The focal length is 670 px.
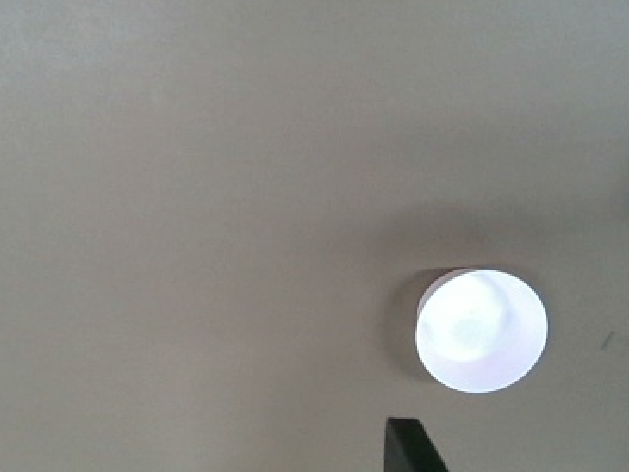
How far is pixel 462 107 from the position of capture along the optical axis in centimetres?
62.2

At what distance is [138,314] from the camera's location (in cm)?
64.0

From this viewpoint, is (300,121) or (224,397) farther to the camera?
(224,397)

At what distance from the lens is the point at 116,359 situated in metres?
0.649

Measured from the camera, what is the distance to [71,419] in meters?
0.661

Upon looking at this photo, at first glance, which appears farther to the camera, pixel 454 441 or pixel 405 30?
pixel 454 441

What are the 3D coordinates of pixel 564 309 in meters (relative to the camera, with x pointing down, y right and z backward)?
(0.069, 0.238, -0.681)

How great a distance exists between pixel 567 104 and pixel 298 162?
24.8 centimetres

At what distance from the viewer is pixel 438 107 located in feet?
2.033

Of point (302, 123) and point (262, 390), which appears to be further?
point (262, 390)

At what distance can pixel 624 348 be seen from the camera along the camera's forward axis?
697 millimetres

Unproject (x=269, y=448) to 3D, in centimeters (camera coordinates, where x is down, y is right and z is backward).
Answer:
(21.6, -4.7, -68.8)

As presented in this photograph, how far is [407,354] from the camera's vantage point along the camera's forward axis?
677 mm

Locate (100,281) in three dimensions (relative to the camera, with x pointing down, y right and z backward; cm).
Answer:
(4.4, -20.7, -62.8)

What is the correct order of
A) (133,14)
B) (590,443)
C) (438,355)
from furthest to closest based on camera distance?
(590,443) > (438,355) > (133,14)

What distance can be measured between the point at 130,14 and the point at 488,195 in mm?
368

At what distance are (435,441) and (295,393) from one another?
0.151 meters

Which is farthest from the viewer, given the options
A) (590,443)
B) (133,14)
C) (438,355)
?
(590,443)

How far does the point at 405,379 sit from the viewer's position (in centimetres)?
68.4

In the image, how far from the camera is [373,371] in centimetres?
67.8

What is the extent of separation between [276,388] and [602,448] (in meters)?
0.336

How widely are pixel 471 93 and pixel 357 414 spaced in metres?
0.330

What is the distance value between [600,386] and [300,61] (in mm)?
436
